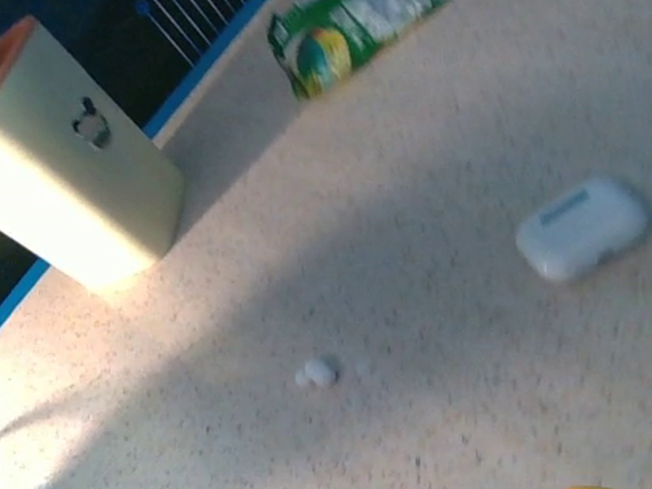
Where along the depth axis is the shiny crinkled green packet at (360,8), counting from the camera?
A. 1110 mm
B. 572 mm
B
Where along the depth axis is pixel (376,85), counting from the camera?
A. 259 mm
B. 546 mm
B
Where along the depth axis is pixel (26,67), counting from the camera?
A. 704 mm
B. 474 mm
B
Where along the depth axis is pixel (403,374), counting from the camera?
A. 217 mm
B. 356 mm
B
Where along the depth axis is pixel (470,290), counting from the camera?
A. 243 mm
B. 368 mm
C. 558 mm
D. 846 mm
B
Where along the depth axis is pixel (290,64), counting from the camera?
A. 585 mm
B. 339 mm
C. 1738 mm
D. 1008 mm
A
